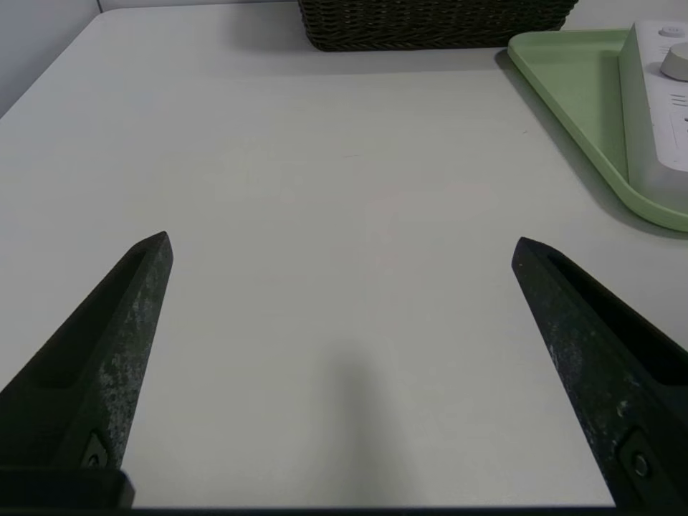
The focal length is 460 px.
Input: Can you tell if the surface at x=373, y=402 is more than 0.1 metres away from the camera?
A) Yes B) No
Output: A)
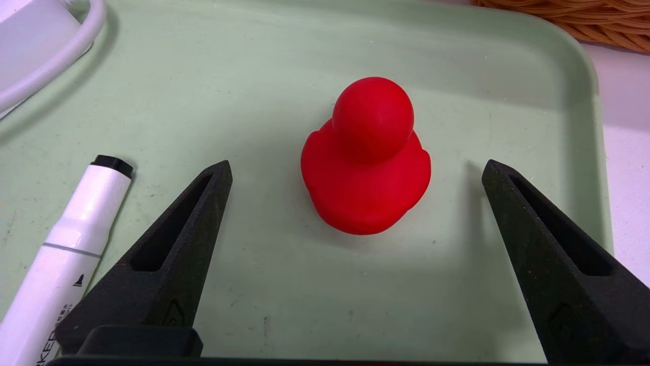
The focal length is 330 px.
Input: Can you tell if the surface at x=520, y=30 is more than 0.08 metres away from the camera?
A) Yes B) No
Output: A)
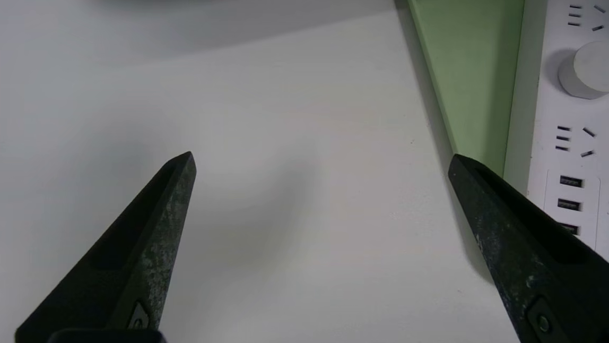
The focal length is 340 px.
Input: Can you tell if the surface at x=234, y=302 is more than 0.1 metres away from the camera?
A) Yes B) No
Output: A)
